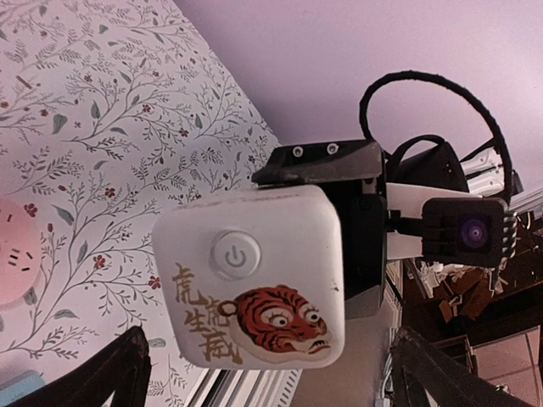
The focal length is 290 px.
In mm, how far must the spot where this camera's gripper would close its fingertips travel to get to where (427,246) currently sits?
103

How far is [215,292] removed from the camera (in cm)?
7.9

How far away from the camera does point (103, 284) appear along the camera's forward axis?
0.271 m

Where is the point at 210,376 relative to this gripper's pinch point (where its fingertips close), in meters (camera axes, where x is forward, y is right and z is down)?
(0.227, -0.075, 0.175)

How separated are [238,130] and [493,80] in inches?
23.99

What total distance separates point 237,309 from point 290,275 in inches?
0.74

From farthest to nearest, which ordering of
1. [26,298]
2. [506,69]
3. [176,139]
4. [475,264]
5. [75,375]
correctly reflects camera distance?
[506,69] > [176,139] > [26,298] > [475,264] > [75,375]

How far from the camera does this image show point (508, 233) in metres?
0.106

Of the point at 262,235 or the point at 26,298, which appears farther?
the point at 26,298

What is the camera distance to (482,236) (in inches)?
4.61

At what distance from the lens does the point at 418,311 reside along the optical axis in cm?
317.4

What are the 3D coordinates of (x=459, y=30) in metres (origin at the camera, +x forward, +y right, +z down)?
(0.471, 0.423, -0.374)

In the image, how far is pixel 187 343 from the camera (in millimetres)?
83

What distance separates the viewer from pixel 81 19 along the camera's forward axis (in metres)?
0.356

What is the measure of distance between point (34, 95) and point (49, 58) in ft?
0.248

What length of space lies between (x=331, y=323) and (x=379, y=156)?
0.332 feet

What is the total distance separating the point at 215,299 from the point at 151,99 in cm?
43.4

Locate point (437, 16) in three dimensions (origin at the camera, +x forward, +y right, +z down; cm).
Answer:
(47.4, 37.0, -40.1)

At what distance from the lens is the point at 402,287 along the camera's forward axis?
1.020m

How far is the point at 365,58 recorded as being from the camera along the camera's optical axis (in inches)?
23.05

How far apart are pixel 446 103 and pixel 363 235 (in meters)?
0.606

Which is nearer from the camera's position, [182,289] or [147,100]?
[182,289]

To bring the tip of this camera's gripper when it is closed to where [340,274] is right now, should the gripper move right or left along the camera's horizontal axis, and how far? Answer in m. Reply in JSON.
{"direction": "right", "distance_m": 0.019}

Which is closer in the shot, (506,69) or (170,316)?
(170,316)

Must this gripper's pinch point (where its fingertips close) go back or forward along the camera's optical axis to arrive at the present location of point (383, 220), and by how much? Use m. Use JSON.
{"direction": "forward", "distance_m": 0.067}

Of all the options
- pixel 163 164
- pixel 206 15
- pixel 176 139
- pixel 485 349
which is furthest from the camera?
pixel 485 349

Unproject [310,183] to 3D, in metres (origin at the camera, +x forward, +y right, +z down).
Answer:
(0.114, 0.016, -0.006)
